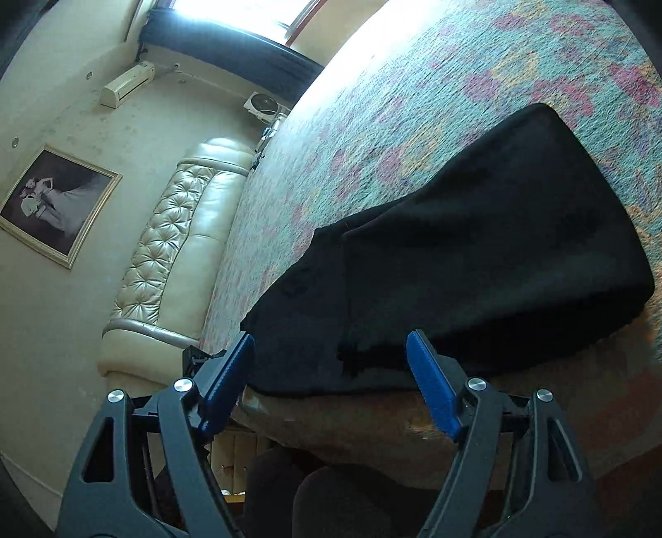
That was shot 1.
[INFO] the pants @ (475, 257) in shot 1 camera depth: 159 millimeters.
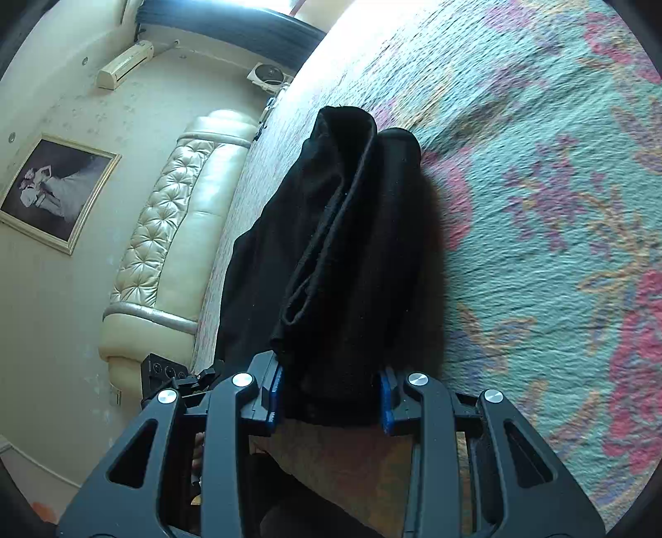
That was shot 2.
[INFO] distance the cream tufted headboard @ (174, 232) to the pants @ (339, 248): 1552 millimeters.
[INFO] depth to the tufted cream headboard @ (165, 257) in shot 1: 1335 millimeters.
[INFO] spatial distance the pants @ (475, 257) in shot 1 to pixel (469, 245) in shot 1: 10 millimeters.
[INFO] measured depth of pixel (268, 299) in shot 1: 490 millimeters.
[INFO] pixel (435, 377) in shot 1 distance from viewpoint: 84 millimeters.
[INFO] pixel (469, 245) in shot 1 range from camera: 165 millimeters.
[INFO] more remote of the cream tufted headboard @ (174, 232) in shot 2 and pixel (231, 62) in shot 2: Pixel (231, 62) in shot 2.
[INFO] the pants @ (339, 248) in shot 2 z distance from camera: 110 millimeters.
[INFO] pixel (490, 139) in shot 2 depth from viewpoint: 121 millimeters.
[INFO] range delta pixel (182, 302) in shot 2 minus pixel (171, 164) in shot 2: -259 millimeters.
